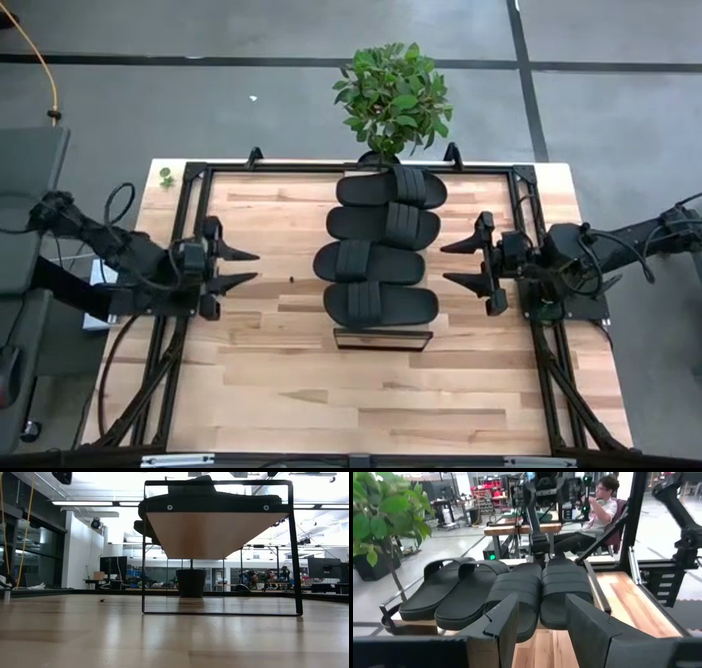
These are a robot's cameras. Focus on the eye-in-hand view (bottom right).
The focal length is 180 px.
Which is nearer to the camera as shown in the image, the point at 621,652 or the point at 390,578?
the point at 621,652

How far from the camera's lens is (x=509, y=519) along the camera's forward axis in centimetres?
215.5

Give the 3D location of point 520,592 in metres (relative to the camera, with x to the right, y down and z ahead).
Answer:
(-0.012, 0.035, 0.292)

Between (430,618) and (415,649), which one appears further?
(430,618)

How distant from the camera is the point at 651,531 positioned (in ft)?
12.917

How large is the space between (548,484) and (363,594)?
322.7 centimetres

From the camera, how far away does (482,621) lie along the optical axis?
0.069 meters

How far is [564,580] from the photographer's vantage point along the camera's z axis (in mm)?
313

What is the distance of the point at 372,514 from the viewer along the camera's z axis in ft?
0.964

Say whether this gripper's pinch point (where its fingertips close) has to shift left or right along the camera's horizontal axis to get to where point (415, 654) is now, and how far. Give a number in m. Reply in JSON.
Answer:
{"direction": "left", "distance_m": 0.033}

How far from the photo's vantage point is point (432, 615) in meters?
0.313

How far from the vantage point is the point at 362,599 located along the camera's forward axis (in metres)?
2.400

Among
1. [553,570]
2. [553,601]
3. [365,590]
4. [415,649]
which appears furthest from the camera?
[365,590]

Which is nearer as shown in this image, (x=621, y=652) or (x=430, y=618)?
(x=621, y=652)

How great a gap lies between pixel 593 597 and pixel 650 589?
0.635 metres

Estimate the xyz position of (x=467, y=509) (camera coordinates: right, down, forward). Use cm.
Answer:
(-192.0, -192.9, 548.9)

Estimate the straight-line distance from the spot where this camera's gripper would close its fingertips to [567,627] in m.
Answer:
0.021

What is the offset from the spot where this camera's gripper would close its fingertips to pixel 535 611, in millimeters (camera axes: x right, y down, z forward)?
(1, 46, 175)

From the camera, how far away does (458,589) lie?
1.199 feet

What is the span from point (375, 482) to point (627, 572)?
0.813 m

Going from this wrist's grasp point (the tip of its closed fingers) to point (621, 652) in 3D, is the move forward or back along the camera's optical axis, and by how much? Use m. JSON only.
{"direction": "back", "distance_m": 0.055}

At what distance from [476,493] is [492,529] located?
13.481 ft

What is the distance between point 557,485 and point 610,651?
446mm

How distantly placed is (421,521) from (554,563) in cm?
29.5

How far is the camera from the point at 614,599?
583 mm

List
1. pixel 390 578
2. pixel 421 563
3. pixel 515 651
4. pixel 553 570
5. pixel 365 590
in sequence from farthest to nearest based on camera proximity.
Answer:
pixel 421 563, pixel 390 578, pixel 365 590, pixel 515 651, pixel 553 570

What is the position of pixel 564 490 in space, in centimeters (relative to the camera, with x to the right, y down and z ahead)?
(8.7, -19.8, 42.8)
